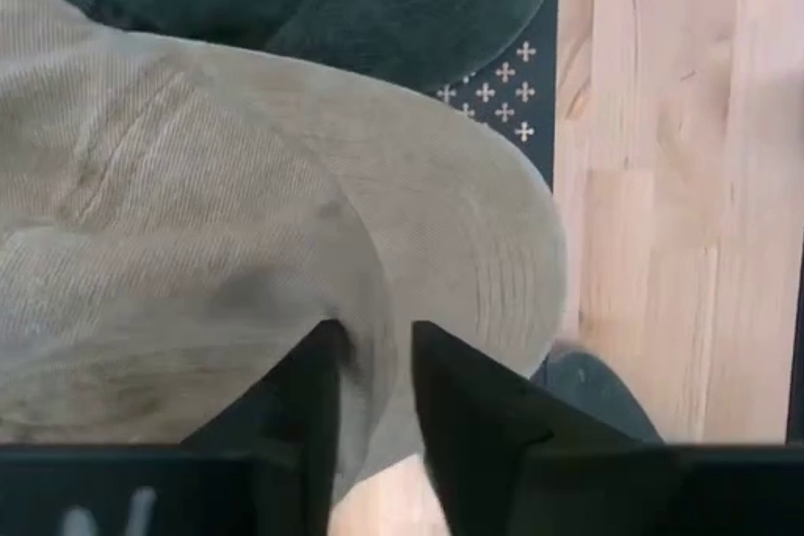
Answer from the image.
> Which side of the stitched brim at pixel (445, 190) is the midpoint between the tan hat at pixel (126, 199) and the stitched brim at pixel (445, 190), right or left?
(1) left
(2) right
1
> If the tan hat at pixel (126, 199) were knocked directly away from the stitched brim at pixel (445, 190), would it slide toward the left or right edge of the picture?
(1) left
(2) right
1
